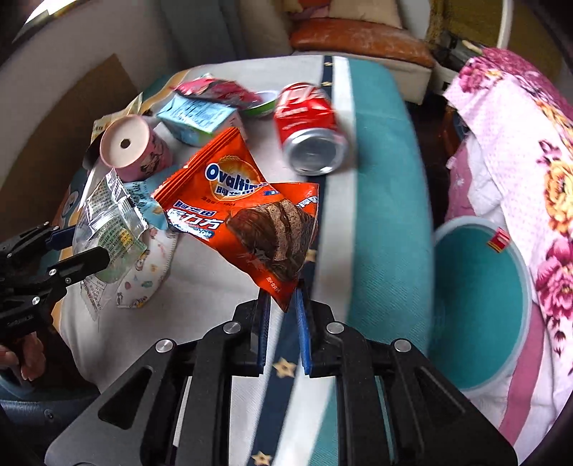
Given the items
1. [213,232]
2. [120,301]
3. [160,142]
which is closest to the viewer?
[213,232]

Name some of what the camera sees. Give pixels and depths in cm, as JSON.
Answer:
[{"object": "red can", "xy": [309, 129], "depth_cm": 15.8}]

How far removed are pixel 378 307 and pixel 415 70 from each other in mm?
1010

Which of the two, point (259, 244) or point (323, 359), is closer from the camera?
point (323, 359)

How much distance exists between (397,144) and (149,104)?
0.45 meters

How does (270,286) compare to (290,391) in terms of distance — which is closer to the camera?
(270,286)

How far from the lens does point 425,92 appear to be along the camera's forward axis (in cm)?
71.3

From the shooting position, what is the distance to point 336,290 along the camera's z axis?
0.15m

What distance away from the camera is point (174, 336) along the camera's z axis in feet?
0.50

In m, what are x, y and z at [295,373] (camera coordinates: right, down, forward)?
(0.010, 0.102, 0.134)

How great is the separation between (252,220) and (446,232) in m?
0.24

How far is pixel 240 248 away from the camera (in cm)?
9.2

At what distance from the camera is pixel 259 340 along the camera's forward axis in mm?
75

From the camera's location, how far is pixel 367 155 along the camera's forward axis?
0.20m

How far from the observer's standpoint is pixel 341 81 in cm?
27.7

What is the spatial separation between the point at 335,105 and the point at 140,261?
29.2 cm

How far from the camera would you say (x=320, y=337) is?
7.5 centimetres

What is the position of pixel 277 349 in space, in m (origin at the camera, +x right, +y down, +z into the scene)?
(-0.004, 0.085, 0.143)
